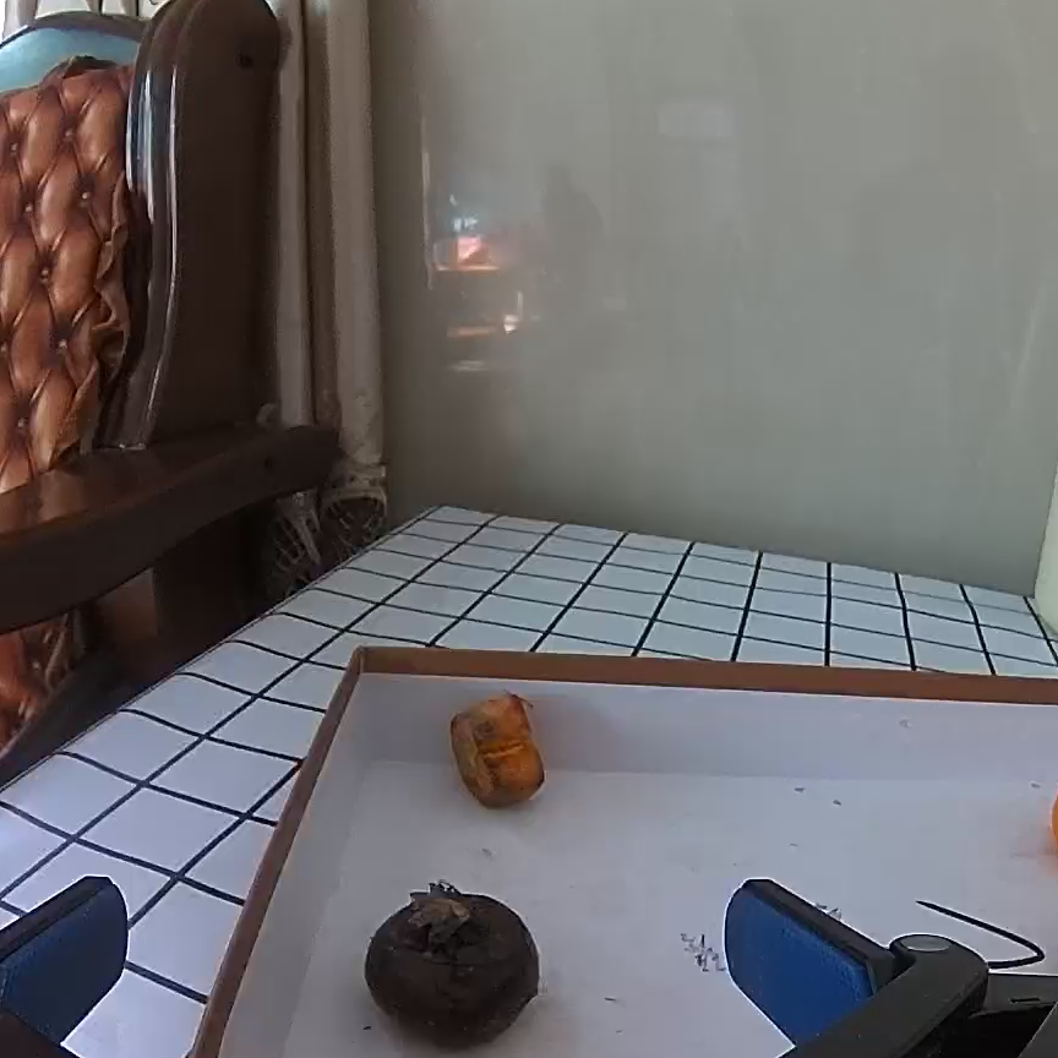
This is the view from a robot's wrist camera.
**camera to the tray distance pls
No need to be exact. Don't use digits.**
thirty-one centimetres

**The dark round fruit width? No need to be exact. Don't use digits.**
four centimetres

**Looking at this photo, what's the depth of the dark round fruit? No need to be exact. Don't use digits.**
twenty-one centimetres

